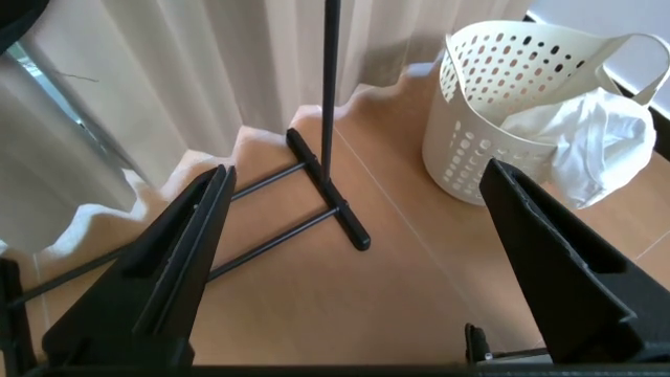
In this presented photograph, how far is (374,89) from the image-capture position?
1.131 metres

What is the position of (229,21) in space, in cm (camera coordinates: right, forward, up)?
(-21.0, 70.1, 34.1)

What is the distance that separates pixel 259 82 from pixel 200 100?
0.512ft

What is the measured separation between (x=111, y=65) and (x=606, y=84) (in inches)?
40.73

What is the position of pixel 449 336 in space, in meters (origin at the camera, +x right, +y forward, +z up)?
(0.265, 0.766, -0.337)

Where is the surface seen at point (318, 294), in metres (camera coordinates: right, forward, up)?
(-0.031, 0.801, -0.252)

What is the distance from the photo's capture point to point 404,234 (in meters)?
0.884

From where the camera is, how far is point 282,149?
100.5cm

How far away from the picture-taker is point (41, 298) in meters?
0.771

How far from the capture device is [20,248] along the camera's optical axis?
0.763 meters

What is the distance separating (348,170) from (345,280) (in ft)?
1.026

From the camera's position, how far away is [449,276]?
83.4cm

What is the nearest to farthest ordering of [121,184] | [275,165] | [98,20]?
[98,20] < [121,184] < [275,165]

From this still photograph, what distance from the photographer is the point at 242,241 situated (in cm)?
85.8

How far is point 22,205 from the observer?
28.30 inches

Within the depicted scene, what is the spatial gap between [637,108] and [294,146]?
2.493ft

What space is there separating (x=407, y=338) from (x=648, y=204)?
80.5cm

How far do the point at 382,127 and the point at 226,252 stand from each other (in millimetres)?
583

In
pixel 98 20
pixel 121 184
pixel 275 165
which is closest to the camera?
pixel 98 20

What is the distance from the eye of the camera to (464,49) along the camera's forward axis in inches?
33.41

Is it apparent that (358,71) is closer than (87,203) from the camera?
No

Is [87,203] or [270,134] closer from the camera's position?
[87,203]

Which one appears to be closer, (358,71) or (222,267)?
(222,267)
